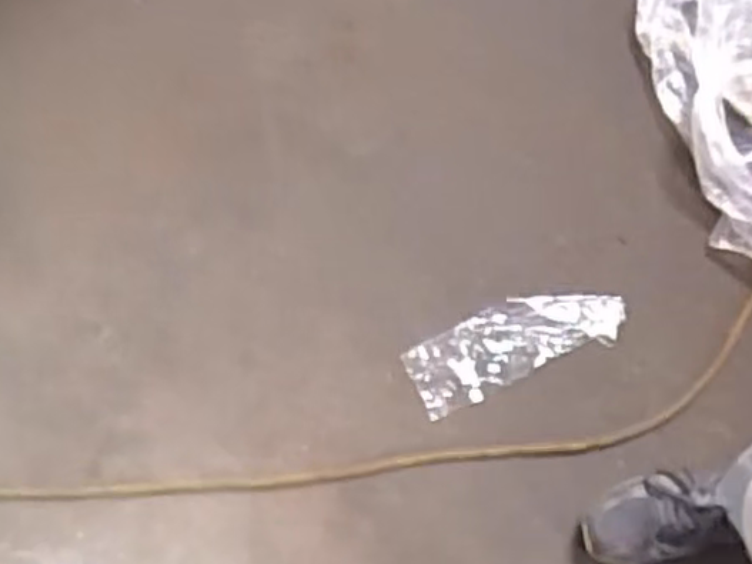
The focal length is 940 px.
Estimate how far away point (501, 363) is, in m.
1.156
